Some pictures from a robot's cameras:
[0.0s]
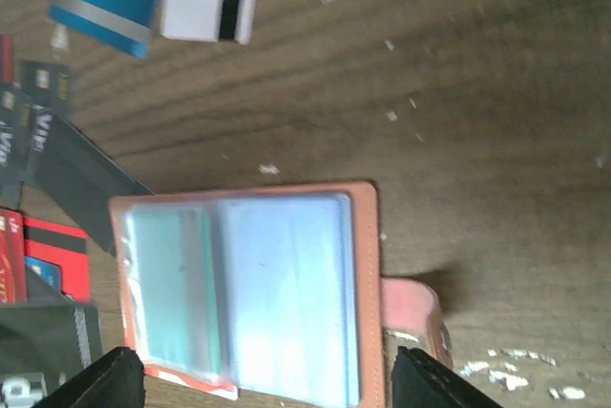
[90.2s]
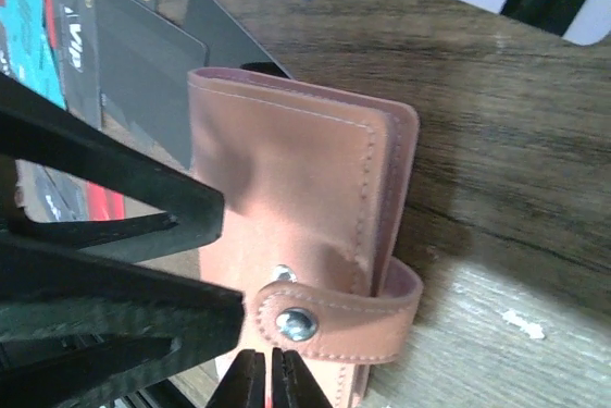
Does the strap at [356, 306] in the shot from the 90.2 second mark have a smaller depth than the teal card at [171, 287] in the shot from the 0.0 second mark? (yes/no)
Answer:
yes
